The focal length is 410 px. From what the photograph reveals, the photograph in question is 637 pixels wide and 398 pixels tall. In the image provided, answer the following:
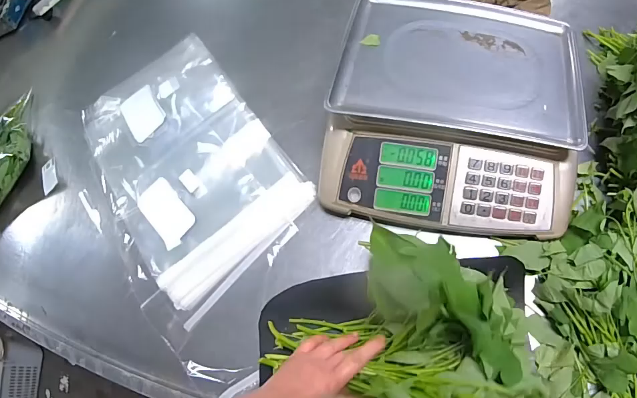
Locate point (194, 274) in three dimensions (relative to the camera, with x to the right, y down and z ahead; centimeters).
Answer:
(-17.8, 10.0, 55.8)

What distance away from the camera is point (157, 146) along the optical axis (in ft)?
2.059

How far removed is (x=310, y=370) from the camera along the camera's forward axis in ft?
1.273

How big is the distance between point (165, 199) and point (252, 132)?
0.166m

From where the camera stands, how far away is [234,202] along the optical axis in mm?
594

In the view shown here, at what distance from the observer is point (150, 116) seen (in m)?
0.644

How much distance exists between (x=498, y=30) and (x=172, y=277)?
586mm

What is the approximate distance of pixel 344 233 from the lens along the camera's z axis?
550 millimetres

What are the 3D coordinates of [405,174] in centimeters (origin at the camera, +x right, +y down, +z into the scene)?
(11.0, -3.2, 51.5)

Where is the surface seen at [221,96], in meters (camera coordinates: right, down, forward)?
(-0.162, -0.164, 0.639)

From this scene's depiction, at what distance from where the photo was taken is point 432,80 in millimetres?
502

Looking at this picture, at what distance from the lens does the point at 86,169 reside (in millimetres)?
666

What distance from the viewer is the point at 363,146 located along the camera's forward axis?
0.525m

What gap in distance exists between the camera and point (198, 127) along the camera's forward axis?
0.631 m
